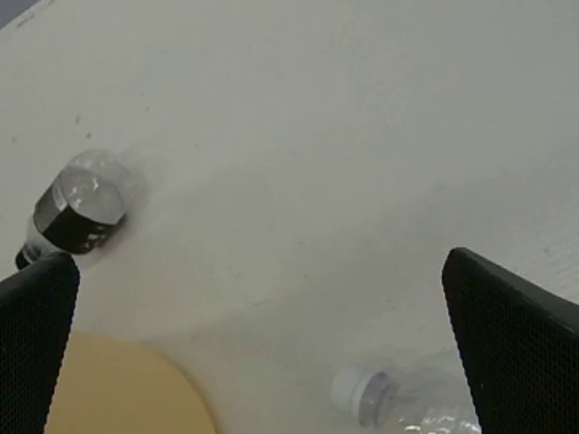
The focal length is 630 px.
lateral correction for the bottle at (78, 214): left
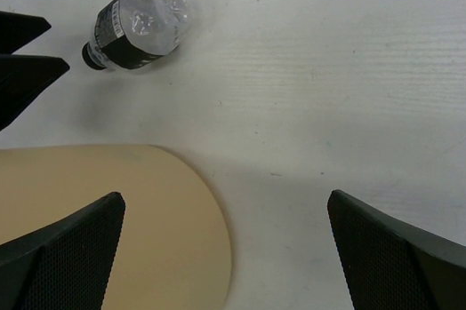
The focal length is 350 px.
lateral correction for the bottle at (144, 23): left
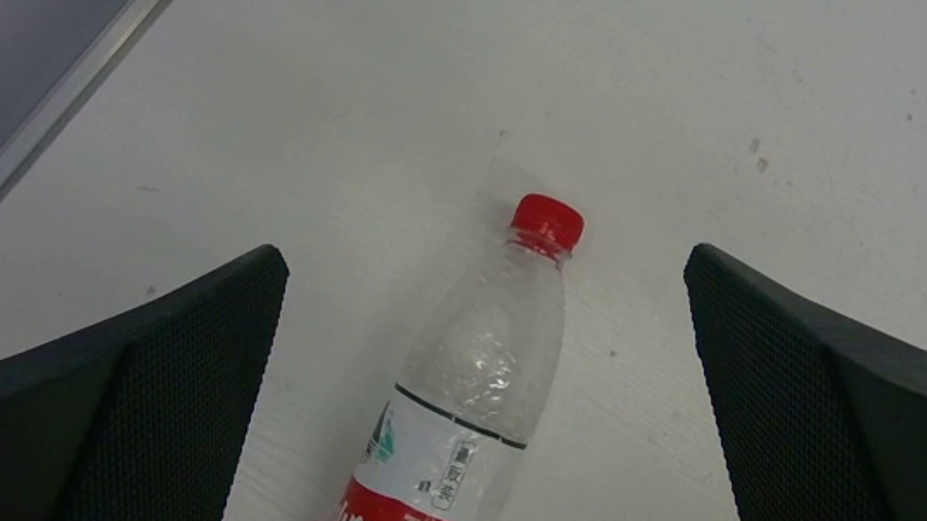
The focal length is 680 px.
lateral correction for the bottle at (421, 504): left
